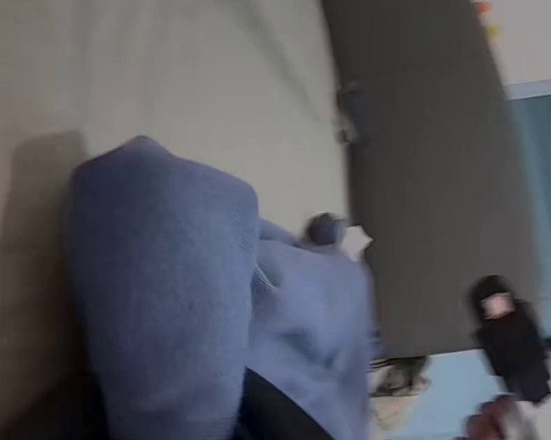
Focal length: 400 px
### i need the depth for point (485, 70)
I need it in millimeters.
974 mm.

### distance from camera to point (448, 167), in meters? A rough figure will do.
0.97 m.

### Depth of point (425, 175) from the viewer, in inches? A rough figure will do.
39 in.

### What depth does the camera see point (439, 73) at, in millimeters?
1013 mm.

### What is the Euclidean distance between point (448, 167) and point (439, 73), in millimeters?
265 mm.

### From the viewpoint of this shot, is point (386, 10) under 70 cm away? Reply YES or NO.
NO.

